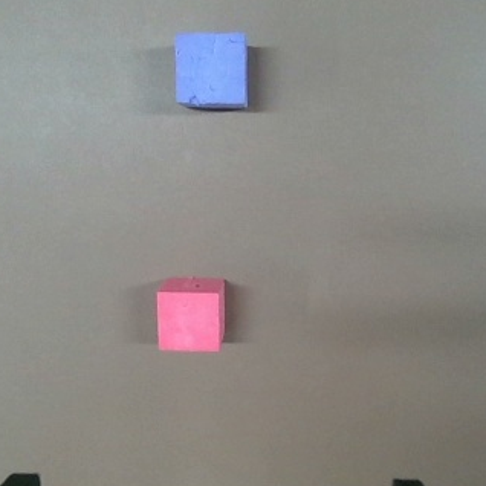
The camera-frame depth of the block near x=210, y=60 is 51.7 cm.
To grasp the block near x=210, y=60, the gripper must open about 6.2 cm.
